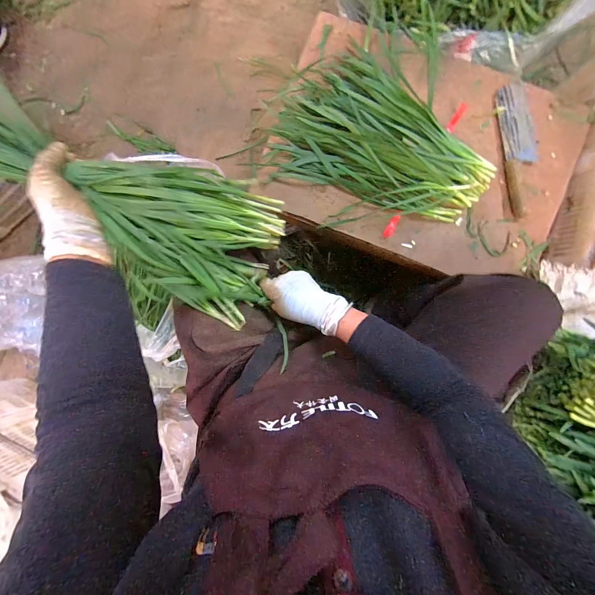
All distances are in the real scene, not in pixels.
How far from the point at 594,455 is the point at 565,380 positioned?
0.103 m

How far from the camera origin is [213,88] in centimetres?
95.7

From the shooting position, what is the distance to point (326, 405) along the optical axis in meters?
0.326

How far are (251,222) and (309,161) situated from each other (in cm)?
21.9

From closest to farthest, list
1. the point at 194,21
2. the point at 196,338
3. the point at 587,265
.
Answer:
the point at 196,338 → the point at 587,265 → the point at 194,21

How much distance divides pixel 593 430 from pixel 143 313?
93.0cm

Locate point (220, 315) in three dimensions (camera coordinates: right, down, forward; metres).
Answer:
(-0.126, 0.029, 0.459)

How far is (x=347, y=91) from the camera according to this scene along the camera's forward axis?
54.4cm

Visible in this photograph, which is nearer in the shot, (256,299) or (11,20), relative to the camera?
(256,299)

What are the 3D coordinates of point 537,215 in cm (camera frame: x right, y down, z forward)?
(48.7, -16.7, 56.7)

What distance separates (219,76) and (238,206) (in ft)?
2.663

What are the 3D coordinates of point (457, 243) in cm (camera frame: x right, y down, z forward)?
(32.4, -11.0, 56.5)

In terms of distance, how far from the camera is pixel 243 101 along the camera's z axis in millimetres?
955

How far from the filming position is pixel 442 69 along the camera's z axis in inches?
22.69

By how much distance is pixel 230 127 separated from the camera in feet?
3.131

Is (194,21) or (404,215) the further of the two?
(194,21)

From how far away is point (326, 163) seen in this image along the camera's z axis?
0.555m

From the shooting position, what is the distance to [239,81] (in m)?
0.951

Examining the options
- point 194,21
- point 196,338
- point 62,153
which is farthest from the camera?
point 194,21

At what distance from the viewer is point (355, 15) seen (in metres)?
0.595

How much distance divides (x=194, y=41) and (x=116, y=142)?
43.9 centimetres

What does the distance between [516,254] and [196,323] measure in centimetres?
63.8

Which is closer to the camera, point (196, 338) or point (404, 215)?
point (196, 338)
